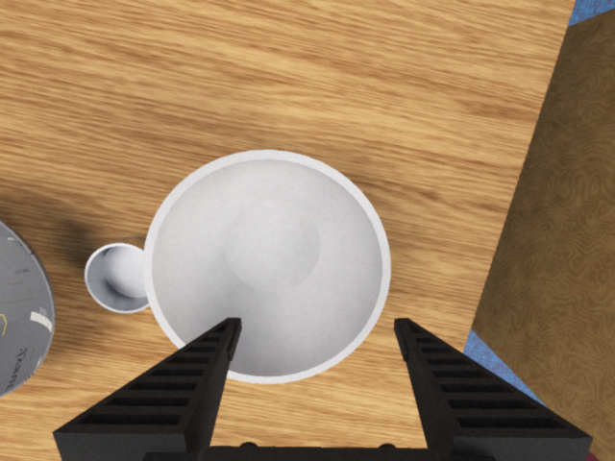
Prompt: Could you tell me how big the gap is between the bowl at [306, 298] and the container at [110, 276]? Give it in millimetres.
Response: 11 mm

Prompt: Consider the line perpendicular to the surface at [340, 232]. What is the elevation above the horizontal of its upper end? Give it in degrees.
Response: 44°

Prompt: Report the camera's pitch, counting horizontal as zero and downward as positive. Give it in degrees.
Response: 76°

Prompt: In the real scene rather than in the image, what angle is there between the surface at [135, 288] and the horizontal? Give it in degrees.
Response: 0°

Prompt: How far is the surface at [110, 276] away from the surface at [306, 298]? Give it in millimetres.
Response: 142 mm

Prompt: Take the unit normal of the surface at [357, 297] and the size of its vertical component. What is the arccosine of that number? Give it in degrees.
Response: 72°

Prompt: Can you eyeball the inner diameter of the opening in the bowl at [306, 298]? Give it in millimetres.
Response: 132 mm

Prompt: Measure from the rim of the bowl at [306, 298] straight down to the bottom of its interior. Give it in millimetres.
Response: 60 mm

